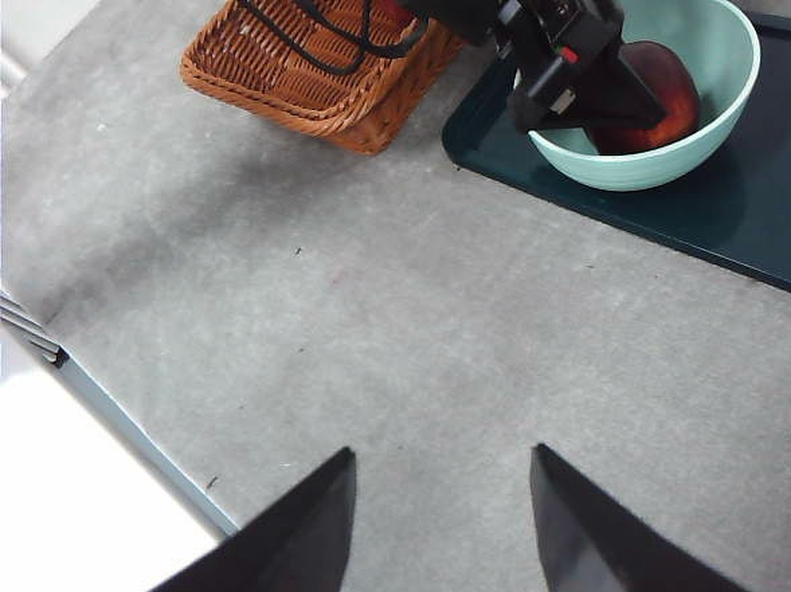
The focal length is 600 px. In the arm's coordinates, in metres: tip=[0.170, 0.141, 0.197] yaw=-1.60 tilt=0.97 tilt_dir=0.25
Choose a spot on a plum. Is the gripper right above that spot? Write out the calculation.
Plum: at (658, 74)
Spot straight below the gripper: (589, 586)
Offset right in the image ≈ 0.071 m
Offset up in the image ≈ 0.221 m
Image right, in the arm's axes = (cos(yaw), sin(yaw)) = (cos(-1.60), sin(-1.60)) = (-0.029, -1.000)
Image up, in the arm's axes = (-sin(yaw), cos(yaw)) = (1.000, -0.029)
Move = offset right × image right + offset up × image up = 0.071 × (-0.029, -1.000) + 0.221 × (1.000, -0.029) = (0.219, -0.077) m
Goal = tip + move = (0.170, 0.141) + (0.219, -0.077) = (0.389, 0.064) m
Distance to move = √(0.219² + (-0.077)²) = 0.232 m
Lined up (within 0.02 m)? 0.232 ≥ 0.02, so no
